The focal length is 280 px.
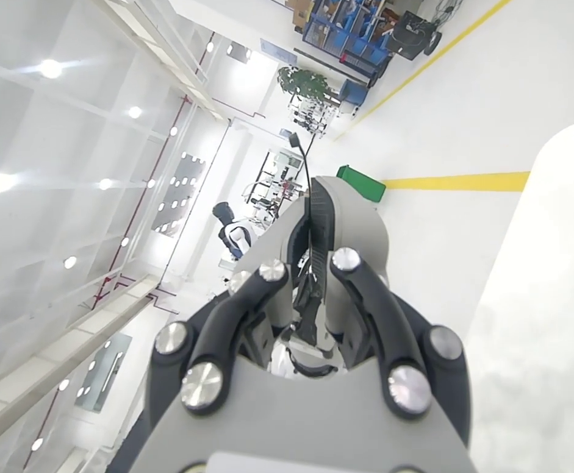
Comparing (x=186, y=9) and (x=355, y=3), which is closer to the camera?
(x=355, y=3)

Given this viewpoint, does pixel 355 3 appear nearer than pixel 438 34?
No

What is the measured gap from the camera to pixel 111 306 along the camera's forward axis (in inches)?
288.43

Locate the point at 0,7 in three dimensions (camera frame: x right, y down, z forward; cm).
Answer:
(-339.7, -274.9, 310.7)

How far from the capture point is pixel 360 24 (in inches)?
141.08

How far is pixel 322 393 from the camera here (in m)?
0.065

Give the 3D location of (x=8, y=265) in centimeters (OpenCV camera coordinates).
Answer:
(-436.8, 38.2, 481.5)

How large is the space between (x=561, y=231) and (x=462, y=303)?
1.126 metres

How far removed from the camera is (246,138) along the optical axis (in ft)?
23.371

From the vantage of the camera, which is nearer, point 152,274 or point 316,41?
point 316,41

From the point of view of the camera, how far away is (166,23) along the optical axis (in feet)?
16.045

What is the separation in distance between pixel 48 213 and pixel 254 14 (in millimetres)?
4854

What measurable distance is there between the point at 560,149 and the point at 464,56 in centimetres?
241.5

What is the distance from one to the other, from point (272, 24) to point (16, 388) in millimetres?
7459

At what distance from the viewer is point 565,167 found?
0.325 meters

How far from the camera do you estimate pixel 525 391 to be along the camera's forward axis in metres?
0.309

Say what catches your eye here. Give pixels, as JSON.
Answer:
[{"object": "zip tie", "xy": [305, 162]}]

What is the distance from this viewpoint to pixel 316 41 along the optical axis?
391.7cm
